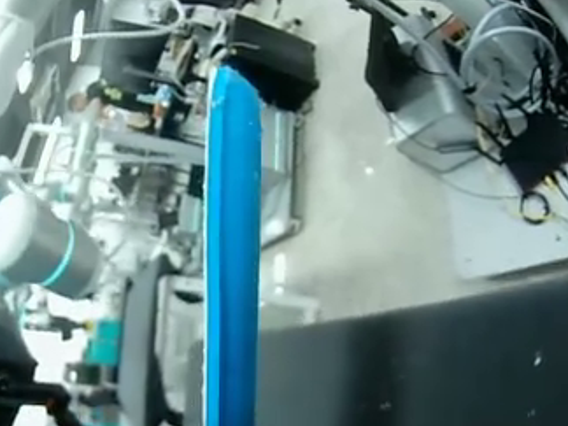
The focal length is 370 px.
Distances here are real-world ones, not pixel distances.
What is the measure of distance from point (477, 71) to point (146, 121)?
2.036 m

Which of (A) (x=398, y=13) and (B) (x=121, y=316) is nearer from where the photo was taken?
(A) (x=398, y=13)

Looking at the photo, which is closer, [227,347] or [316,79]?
[227,347]

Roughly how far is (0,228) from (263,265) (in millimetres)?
1841

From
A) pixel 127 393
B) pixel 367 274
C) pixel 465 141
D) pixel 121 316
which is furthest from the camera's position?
pixel 121 316

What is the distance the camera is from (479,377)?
0.184 meters

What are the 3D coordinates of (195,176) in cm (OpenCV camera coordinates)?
(-57.9, -25.7, 243.4)

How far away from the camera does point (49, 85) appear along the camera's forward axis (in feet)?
13.671

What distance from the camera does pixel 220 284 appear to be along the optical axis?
75mm

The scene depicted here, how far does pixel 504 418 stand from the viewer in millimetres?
159

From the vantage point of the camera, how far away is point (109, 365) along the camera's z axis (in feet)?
8.313

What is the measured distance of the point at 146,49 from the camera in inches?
73.52

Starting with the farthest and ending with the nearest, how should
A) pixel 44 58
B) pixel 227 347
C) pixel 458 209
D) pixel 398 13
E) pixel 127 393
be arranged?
pixel 44 58 > pixel 127 393 > pixel 398 13 > pixel 458 209 > pixel 227 347

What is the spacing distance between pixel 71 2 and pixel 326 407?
551.6 cm

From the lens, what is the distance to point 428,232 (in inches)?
44.65

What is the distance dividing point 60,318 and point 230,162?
5.133 feet

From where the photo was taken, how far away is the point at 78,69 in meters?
4.549

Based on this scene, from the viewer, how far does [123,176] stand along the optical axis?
3.550m

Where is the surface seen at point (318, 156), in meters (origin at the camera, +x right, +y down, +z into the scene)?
(0.178, -0.291, 1.895)

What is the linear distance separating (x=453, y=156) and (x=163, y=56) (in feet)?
5.808

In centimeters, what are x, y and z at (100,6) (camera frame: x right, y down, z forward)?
(-227.6, -302.4, 408.9)

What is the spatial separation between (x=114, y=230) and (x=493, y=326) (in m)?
4.128
